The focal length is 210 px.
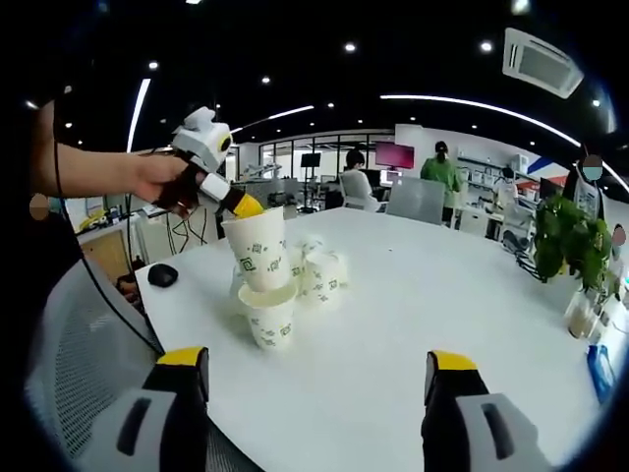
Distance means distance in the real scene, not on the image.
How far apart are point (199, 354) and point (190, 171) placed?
211mm

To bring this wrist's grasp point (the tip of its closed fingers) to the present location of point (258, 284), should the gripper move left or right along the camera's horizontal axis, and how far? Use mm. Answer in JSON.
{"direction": "left", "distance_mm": 75}

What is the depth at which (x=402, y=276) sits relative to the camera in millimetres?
456

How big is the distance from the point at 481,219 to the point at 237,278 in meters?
2.915

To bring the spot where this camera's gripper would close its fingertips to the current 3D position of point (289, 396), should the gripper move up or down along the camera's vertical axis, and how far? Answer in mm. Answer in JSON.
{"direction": "down", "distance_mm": 104}

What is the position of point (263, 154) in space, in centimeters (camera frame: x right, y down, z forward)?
(-149.7, -284.5, 542.5)

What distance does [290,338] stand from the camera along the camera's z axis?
268 mm

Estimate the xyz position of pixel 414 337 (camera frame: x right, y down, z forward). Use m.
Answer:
(0.151, 0.130, 0.272)

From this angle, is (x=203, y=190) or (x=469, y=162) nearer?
(x=203, y=190)

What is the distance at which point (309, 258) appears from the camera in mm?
335

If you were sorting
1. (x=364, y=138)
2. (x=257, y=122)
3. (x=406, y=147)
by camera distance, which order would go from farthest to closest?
(x=364, y=138) → (x=257, y=122) → (x=406, y=147)

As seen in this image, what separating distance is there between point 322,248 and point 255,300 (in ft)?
0.850

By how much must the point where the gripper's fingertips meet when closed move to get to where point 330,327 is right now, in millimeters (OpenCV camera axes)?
(12, 59, 174)

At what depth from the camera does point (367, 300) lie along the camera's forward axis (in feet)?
1.215

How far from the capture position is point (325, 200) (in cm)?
466.0

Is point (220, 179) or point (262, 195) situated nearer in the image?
point (220, 179)

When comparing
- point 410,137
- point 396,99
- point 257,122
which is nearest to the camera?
point 396,99

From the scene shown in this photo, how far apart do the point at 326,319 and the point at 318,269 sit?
81 millimetres

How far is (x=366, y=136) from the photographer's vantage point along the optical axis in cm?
500.1

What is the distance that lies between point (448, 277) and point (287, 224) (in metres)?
0.667

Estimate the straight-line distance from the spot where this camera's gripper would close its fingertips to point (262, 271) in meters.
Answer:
0.120

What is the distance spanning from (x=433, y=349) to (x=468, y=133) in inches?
220.71

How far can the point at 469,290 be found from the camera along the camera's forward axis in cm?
38.6

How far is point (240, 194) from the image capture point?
0.736 feet

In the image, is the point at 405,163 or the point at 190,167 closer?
the point at 190,167

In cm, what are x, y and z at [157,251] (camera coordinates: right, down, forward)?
(-142.4, -1.4, 148.2)

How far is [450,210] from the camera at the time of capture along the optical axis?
84.83 inches
